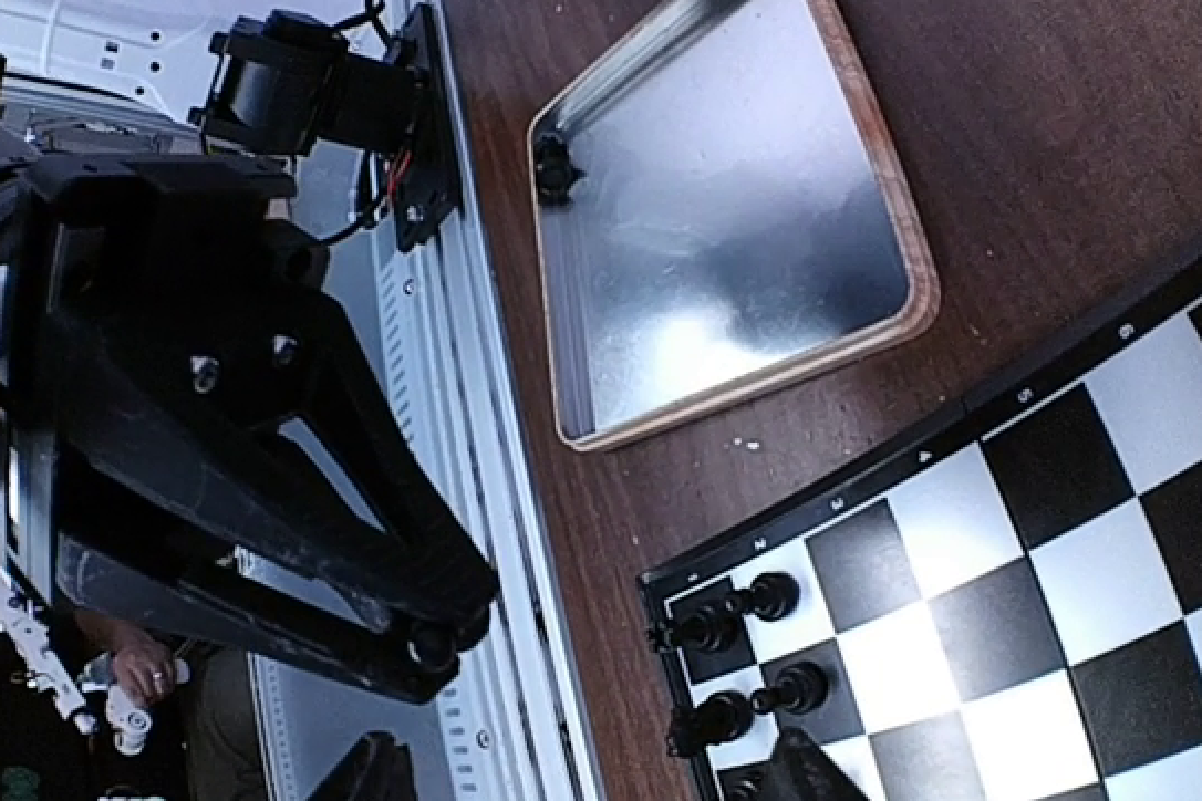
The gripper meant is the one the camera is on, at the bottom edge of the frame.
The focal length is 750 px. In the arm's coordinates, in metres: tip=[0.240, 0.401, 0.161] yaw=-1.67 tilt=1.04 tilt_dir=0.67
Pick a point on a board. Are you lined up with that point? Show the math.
Board: pixel (1030, 614)
Spot straight below the gripper: (961, 645)
Error right in the picture ≈ 0.020 m
Error up in the picture ≈ 0.008 m
Picture right, in the arm's axes = (cos(yaw), sin(yaw)) = (cos(-1.67), sin(-1.67)) = (-0.099, -0.995)
Picture up, in the arm's axes = (-sin(yaw), cos(yaw)) = (0.995, -0.099)
Move = error right × picture right + error up × picture up = 0.020 × (-0.099, -0.995) + 0.008 × (0.995, -0.099) = (0.006, -0.021) m
New position = tip + move = (0.240, 0.401) + (0.006, -0.021) = (0.246, 0.380) m
Distance to move = √(0.006² + (-0.021)²) = 0.022 m
Lined up (within 0.02 m)? 0.022 ≥ 0.02, so no
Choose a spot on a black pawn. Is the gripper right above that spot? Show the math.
Black pawn: pixel (798, 691)
Spot straight below the gripper: (961, 645)
Error right in the picture ≈ -0.049 m
Error up in the picture ≈ -0.013 m
Picture right, in the arm's axes = (cos(yaw), sin(yaw)) = (cos(-1.67), sin(-1.67)) = (-0.099, -0.995)
Picture up, in the arm's axes = (-sin(yaw), cos(yaw)) = (0.995, -0.099)
Move = error right × picture right + error up × picture up = -0.049 × (-0.099, -0.995) + (-0.013) × (0.995, -0.099) = (-0.008, 0.050) m
New position = tip + move = (0.240, 0.401) + (-0.008, 0.050) = (0.232, 0.451) m
Distance to move = √((-0.008)² + 0.050²) = 0.051 m
Lined up (within 0.02 m)? 0.051 ≥ 0.02, so no
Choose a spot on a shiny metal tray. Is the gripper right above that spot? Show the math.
Shiny metal tray: pixel (733, 248)
Spot straight below the gripper: (961, 645)
Error right in the picture ≈ -0.076 m
Error up in the picture ≈ 0.138 m
Picture right, in the arm's axes = (cos(yaw), sin(yaw)) = (cos(-1.67), sin(-1.67)) = (-0.099, -0.995)
Picture up, in the arm's axes = (-sin(yaw), cos(yaw)) = (0.995, -0.099)
Move = error right × picture right + error up × picture up = -0.076 × (-0.099, -0.995) + 0.138 × (0.995, -0.099) = (0.145, 0.062) m
New position = tip + move = (0.240, 0.401) + (0.145, 0.062) = (0.385, 0.463) m
Distance to move = √(0.145² + 0.062²) = 0.158 m
Lined up (within 0.02 m)? 0.158 ≥ 0.02, so no
